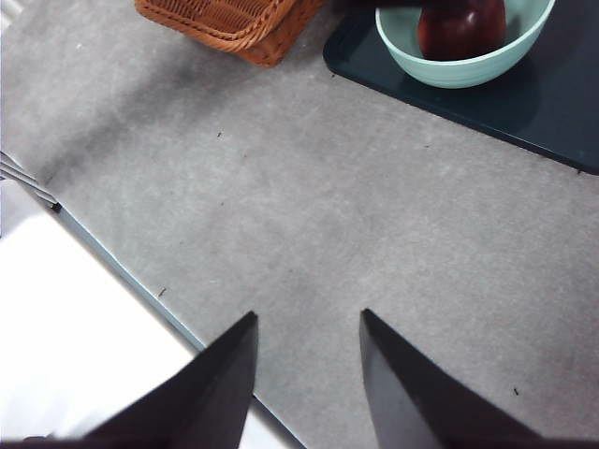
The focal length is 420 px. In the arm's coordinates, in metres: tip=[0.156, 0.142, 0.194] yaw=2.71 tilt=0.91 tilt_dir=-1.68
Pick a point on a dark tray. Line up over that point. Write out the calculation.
Dark tray: pixel (539, 107)
Where the gripper would land: (410, 388)
Offset right in the picture ≈ 0.113 m
Offset up in the picture ≈ 0.187 m
Picture right, in the arm's axes = (cos(yaw), sin(yaw)) = (cos(2.71), sin(2.71)) = (-0.908, 0.418)
Picture up, in the arm's axes = (-sin(yaw), cos(yaw)) = (-0.418, -0.908)
Move = offset right · picture right + offset up · picture up = 0.113 · (-0.908, 0.418) + 0.187 · (-0.418, -0.908) = (-0.181, -0.123) m
Goal = tip + move = (0.156, 0.142) + (-0.181, -0.123) = (-0.025, 0.019) m
Distance to move = √((-0.181)² + (-0.123)²) = 0.219 m
Lined up before the move (within 0.02 m)? 0.219 ≥ 0.02, so no
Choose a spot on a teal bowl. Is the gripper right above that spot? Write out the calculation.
Teal bowl: pixel (527, 16)
Where the gripper would land: (410, 388)
Offset right in the picture ≈ 0.117 m
Offset up in the picture ≈ 0.244 m
Picture right, in the arm's axes = (cos(yaw), sin(yaw)) = (cos(2.71), sin(2.71)) = (-0.908, 0.418)
Picture up, in the arm's axes = (-sin(yaw), cos(yaw)) = (-0.418, -0.908)
Move = offset right · picture right + offset up · picture up = 0.117 · (-0.908, 0.418) + 0.244 · (-0.418, -0.908) = (-0.208, -0.173) m
Goal = tip + move = (0.156, 0.142) + (-0.208, -0.173) = (-0.052, -0.031) m
Distance to move = √((-0.208)² + (-0.173)²) = 0.271 m
Lined up (within 0.02 m)? 0.271 ≥ 0.02, so no
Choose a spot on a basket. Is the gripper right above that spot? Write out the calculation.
Basket: pixel (258, 30)
Where the gripper would land: (410, 388)
Offset right in the picture ≈ -0.084 m
Offset up in the picture ≈ 0.276 m
Picture right, in the arm's axes = (cos(yaw), sin(yaw)) = (cos(2.71), sin(2.71)) = (-0.908, 0.418)
Picture up, in the arm's axes = (-sin(yaw), cos(yaw)) = (-0.418, -0.908)
Move = offset right · picture right + offset up · picture up = -0.084 · (-0.908, 0.418) + 0.276 · (-0.418, -0.908) = (-0.039, -0.286) m
Goal = tip + move = (0.156, 0.142) + (-0.039, -0.286) = (0.117, -0.144) m
Distance to move = √((-0.039)² + (-0.286)²) = 0.289 m
Lined up (within 0.02 m)? 0.289 ≥ 0.02, so no
